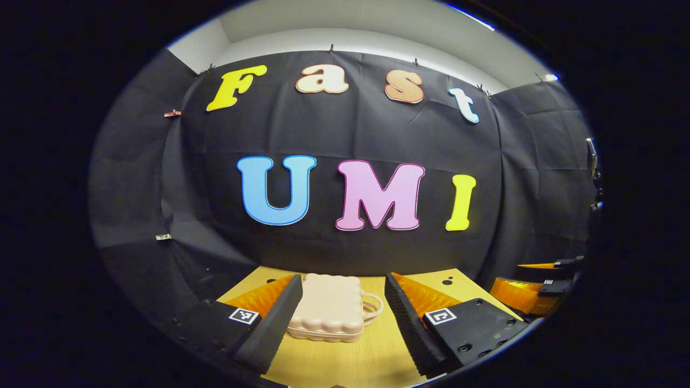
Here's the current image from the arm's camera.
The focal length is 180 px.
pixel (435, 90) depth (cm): 62
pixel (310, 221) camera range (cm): 71
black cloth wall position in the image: (350, 134)
